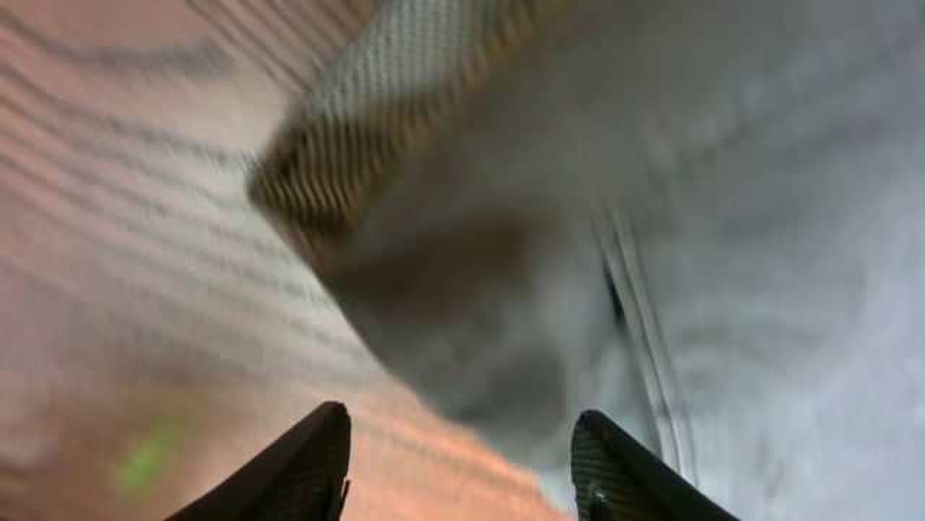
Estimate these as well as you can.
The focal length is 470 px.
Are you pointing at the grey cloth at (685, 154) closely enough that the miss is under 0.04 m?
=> No
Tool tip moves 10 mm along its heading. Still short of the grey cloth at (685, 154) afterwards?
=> Yes
